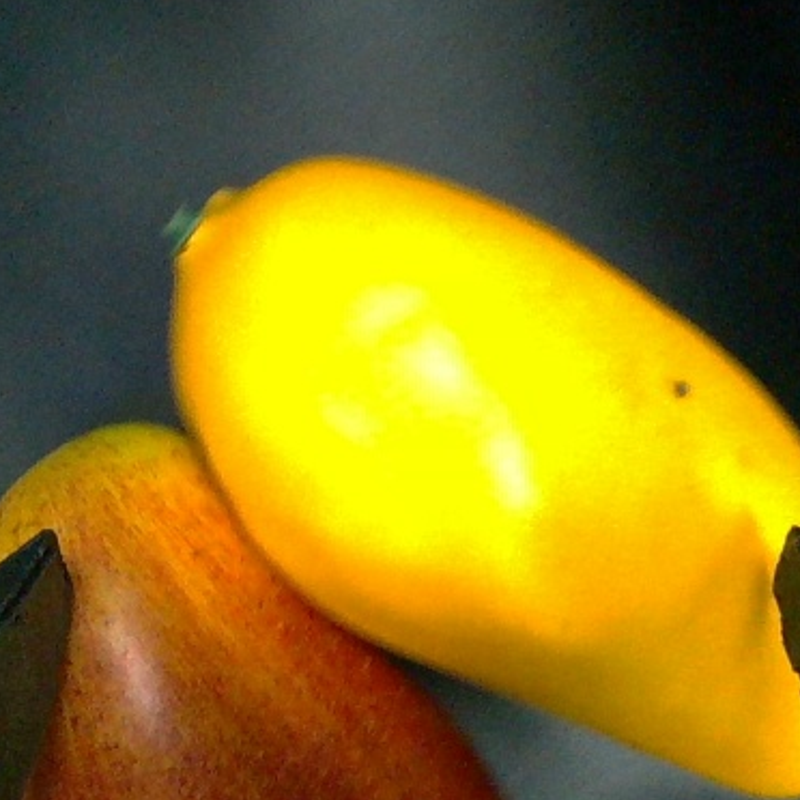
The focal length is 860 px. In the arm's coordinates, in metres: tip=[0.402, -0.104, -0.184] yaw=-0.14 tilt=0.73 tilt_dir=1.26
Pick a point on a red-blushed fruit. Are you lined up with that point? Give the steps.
Red-blushed fruit: at (207, 700)
Spot straight below the gripper: (403, 557)
Offset right in the picture ~ -0.022 m
Offset up in the picture ~ -0.016 m
Picture right, in the arm's axes = (cos(yaw), sin(yaw)) = (cos(-0.14), sin(-0.14)) = (0.990, -0.140)
Picture up, in the arm's axes = (-sin(yaw), cos(yaw)) = (0.140, 0.990)
Move = offset right * picture right + offset up * picture up = -0.022 * (0.990, -0.140) + (-0.016) * (0.140, 0.990) = (-0.024, -0.013) m
Goal = tip + move = (0.402, -0.104) + (-0.024, -0.013) = (0.378, -0.117) m
Length of the move = sqrt((-0.024)**2 + (-0.013)**2) = 0.027 m
Lined up (within 0.02 m)? 0.027 >= 0.02, so no
